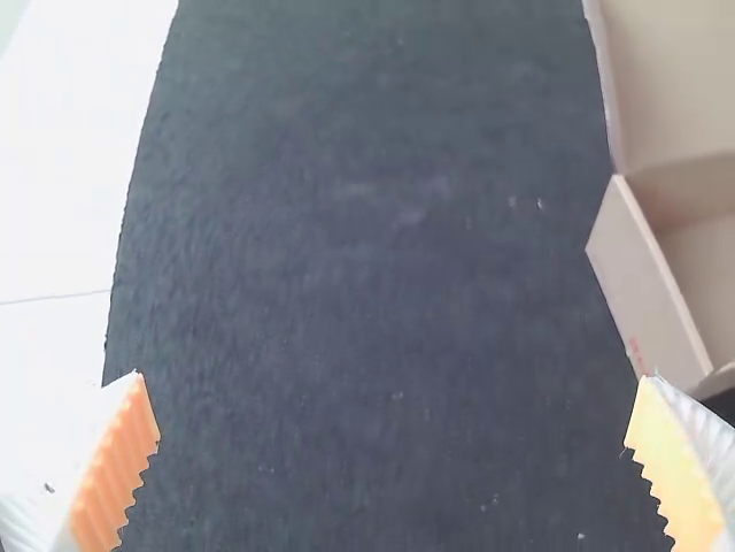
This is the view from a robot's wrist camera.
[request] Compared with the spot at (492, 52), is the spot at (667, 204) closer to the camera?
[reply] Yep
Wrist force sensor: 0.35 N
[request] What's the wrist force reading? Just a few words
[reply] 0.35 N
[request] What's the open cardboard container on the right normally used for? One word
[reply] Storage
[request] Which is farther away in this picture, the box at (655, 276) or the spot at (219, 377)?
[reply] spot at (219, 377)
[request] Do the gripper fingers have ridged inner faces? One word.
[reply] Yes
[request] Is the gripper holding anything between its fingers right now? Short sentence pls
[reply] No, there's nothing between the fingers.
